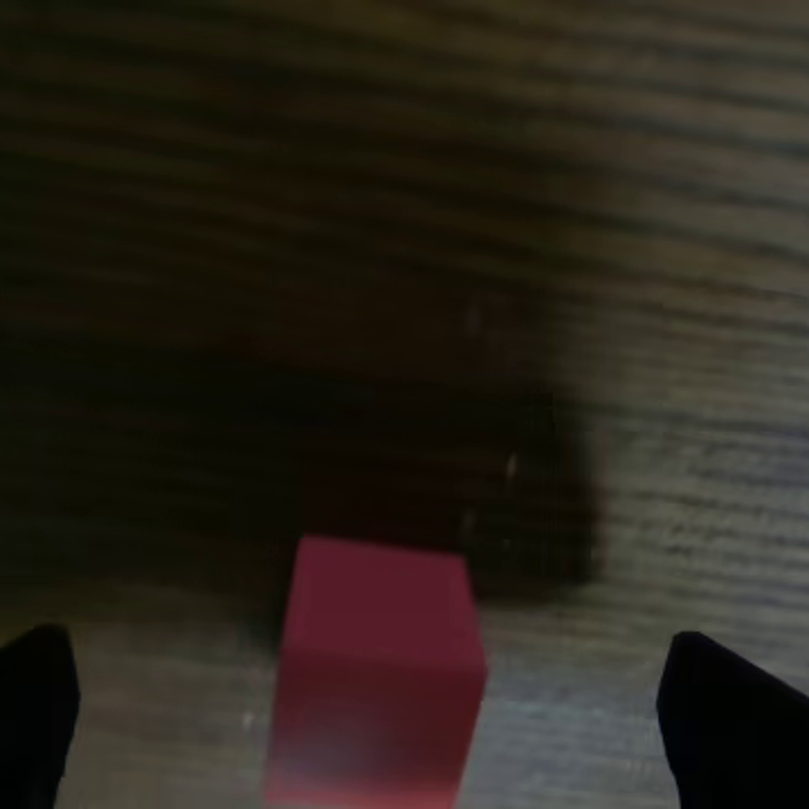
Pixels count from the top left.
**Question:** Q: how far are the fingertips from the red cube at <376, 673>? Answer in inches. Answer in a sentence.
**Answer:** The red cube at <376, 673> is located 0.3 in from the end effector's fingertips.

